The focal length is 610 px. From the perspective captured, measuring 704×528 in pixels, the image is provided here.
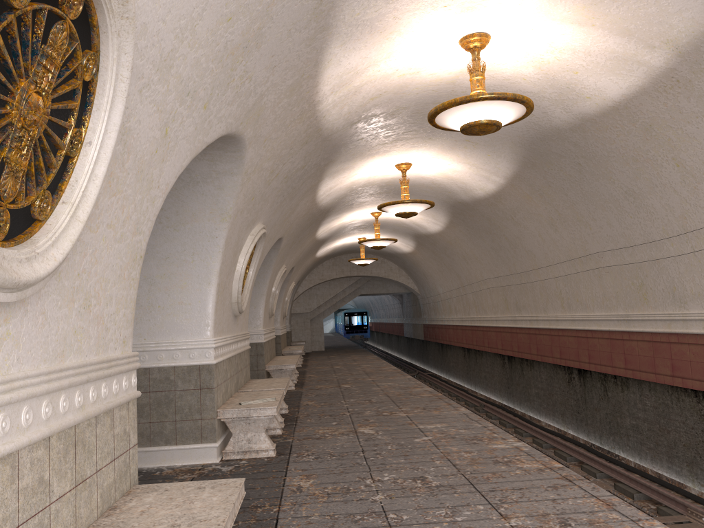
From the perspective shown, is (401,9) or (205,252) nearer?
(401,9)

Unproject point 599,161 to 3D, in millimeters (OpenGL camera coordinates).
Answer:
(3169, 1305, -7796)

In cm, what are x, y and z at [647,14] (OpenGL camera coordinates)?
(247, 209, -509)

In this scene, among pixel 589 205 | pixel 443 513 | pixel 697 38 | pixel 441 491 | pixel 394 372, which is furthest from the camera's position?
pixel 394 372

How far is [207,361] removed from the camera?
6.13 m

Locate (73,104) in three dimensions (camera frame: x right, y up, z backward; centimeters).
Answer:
(-101, 58, -220)

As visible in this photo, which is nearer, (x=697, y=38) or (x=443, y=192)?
(x=697, y=38)

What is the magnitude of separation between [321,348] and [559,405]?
16.2 metres

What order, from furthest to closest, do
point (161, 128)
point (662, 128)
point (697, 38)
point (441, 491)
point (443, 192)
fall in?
point (443, 192), point (662, 128), point (697, 38), point (441, 491), point (161, 128)

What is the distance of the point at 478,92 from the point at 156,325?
3925 mm

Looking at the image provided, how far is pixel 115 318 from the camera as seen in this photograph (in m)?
3.16

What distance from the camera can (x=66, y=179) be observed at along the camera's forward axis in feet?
7.65

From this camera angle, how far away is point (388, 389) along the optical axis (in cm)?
1141

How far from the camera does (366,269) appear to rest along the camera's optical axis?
25.0m

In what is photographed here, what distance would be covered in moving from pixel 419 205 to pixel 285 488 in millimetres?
6313

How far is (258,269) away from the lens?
31.5 feet

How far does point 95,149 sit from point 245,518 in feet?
9.63

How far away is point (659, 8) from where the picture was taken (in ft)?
16.3

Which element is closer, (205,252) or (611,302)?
(205,252)

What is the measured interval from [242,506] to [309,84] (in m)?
3.52

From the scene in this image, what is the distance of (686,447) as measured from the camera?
25.5 feet

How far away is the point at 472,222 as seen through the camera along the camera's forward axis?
44.2ft

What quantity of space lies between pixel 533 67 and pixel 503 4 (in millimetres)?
1358
